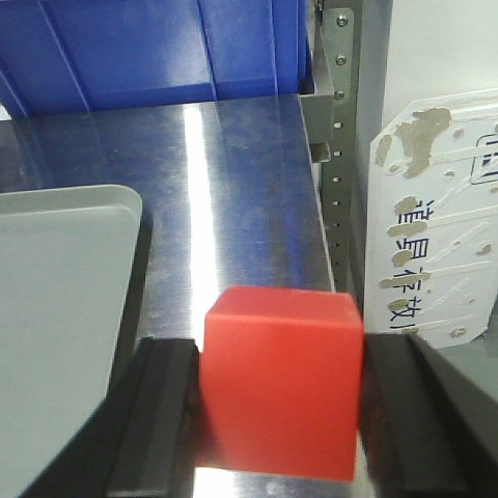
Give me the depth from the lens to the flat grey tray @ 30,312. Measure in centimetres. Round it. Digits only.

34

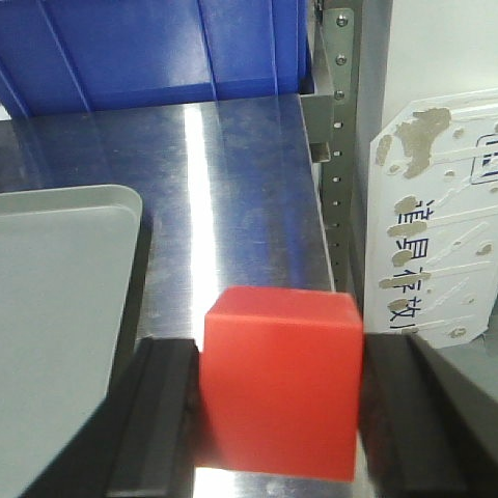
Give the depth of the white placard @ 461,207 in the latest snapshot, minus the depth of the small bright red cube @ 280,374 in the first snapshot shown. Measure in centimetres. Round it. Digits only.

82

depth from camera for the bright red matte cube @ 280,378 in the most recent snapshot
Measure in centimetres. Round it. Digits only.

10

